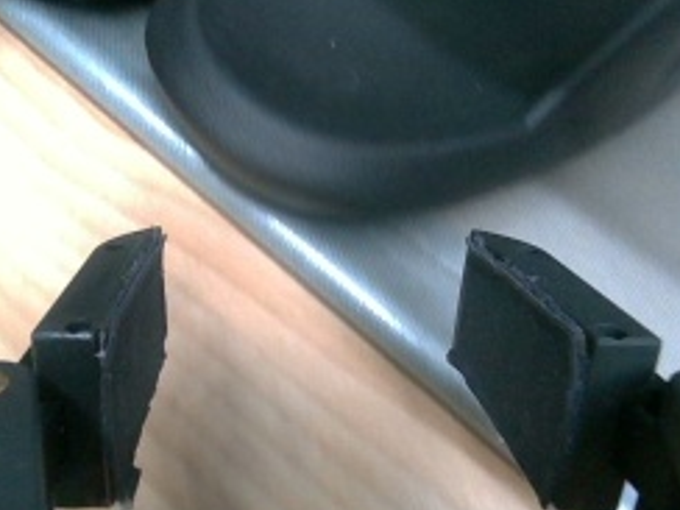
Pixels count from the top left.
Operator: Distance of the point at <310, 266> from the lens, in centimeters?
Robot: It's about 13.8 cm away.
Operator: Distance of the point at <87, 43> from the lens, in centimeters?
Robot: It's about 14.8 cm away.
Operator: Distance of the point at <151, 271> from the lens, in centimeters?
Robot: It's about 8.5 cm away.
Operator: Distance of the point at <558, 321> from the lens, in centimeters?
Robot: It's about 7.6 cm away.
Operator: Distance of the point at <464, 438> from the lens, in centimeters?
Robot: It's about 13.2 cm away.
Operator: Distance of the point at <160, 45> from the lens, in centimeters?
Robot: It's about 13.6 cm away.
